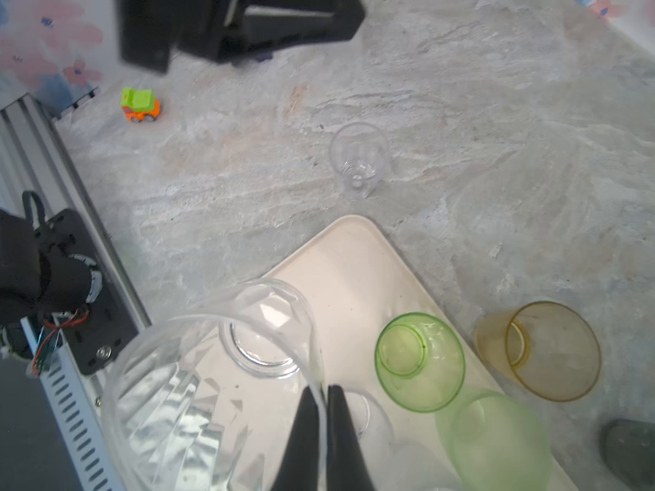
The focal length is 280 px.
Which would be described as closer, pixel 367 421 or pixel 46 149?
pixel 367 421

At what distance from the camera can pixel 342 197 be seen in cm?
35.3

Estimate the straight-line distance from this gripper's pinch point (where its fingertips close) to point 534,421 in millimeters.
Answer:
217

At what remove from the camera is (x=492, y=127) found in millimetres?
363

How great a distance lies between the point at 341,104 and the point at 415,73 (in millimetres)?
113

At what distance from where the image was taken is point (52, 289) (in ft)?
0.928

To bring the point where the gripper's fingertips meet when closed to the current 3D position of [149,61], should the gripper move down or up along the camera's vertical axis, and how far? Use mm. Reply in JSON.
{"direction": "up", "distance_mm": 108}

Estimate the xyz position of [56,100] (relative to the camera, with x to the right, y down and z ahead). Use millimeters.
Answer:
(-448, -226, 444)

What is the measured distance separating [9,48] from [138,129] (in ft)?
0.665

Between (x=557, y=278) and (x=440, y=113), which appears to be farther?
(x=440, y=113)

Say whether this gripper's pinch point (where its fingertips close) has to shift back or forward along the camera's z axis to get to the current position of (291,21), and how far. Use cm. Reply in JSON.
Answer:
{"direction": "forward", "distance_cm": 2.8}

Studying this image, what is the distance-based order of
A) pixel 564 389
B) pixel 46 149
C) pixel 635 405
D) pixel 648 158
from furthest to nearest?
pixel 46 149
pixel 648 158
pixel 635 405
pixel 564 389

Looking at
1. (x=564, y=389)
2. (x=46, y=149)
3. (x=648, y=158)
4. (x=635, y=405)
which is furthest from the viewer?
(x=46, y=149)

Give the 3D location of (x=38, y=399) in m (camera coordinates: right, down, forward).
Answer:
(-0.338, 0.169, 0.315)

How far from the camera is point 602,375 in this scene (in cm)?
29.7

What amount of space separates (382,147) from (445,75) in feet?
0.449

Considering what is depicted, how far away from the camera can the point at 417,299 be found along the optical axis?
1.042 feet

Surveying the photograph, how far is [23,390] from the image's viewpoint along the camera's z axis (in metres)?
0.318

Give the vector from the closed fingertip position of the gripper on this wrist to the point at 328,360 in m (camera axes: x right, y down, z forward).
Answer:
(0.004, 0.070, 0.214)

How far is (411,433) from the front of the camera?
0.948 ft

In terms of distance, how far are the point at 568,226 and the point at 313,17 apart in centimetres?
36.3

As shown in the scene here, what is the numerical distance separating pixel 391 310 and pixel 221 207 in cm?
24.5

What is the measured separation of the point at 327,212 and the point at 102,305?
0.957 feet

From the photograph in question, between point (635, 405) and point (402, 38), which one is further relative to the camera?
point (402, 38)

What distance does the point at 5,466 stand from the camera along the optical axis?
0.979 feet

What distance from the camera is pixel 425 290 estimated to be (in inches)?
12.10

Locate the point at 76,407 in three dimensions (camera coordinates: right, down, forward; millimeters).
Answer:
(-288, 175, 311)
